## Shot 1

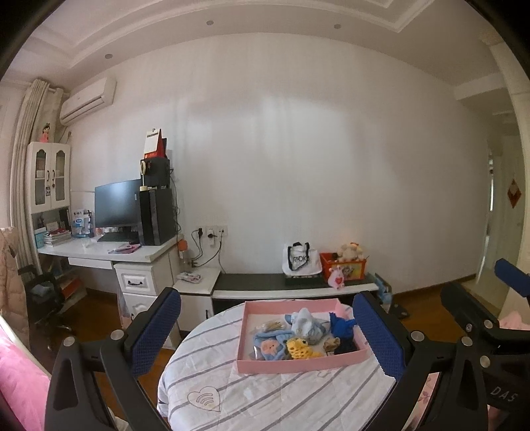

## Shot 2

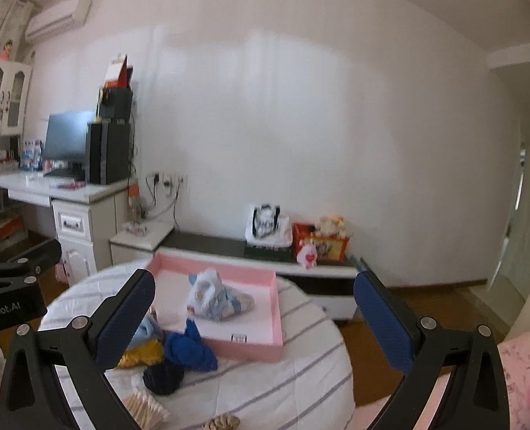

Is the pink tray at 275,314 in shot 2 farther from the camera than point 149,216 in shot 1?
no
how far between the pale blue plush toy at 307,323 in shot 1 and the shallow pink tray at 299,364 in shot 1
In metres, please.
0.11 metres
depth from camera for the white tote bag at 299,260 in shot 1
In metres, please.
1.53 metres
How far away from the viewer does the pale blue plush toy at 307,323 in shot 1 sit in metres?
0.47 metres
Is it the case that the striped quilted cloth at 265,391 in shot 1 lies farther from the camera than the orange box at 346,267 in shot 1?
no
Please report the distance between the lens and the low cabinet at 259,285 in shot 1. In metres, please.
1.52 metres
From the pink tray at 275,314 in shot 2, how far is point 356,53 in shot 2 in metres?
1.65 metres
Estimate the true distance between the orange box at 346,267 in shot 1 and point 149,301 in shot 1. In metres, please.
1.45 metres
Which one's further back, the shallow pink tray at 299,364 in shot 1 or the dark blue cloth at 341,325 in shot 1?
the dark blue cloth
